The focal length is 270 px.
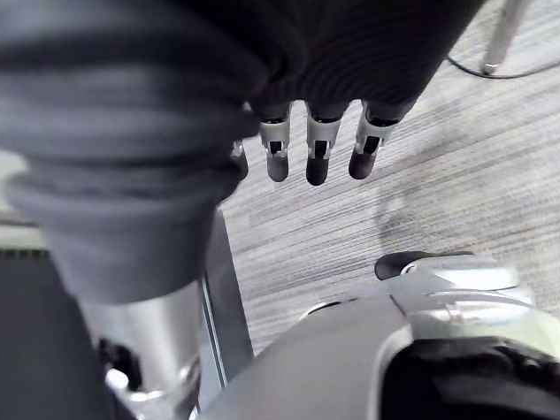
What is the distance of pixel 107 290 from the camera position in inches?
2.54

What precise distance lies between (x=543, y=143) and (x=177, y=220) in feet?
2.168

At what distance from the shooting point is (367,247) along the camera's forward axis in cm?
56.2

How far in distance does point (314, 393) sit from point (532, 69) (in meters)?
0.690

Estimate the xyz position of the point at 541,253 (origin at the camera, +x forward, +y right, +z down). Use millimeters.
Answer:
(468, 455, 76)

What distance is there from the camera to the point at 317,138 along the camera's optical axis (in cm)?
15.4

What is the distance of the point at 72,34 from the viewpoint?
4.0 centimetres

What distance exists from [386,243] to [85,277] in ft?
1.829

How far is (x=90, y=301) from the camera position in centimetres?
6.6

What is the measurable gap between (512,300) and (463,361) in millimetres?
73

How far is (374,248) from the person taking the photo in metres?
0.557

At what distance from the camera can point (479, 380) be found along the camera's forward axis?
0.345 feet

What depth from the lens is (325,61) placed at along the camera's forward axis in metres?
0.074

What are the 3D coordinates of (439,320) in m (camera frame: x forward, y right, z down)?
(0.139, 0.083, 0.058)

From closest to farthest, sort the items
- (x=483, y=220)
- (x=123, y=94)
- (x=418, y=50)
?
1. (x=123, y=94)
2. (x=418, y=50)
3. (x=483, y=220)

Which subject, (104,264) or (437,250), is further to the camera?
(437,250)

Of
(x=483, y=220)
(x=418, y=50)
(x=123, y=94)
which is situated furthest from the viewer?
(x=483, y=220)

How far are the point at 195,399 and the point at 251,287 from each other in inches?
21.36

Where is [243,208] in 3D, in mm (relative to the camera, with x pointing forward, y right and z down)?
(666, -91, -4)

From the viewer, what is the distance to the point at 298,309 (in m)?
0.594

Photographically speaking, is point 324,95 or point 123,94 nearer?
point 123,94

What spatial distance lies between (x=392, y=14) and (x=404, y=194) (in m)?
0.538

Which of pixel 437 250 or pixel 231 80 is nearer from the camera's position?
pixel 231 80
